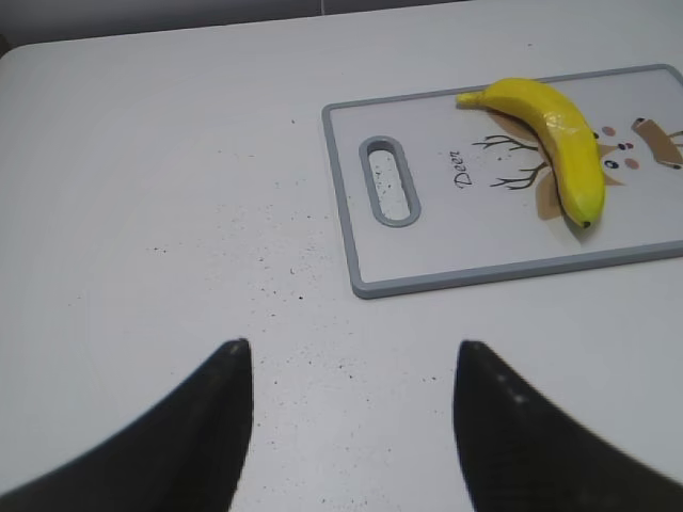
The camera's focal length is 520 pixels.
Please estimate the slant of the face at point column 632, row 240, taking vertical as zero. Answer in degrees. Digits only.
89
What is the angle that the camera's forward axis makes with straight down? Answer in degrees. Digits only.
36
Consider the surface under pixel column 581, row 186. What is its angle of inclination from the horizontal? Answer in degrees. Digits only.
15
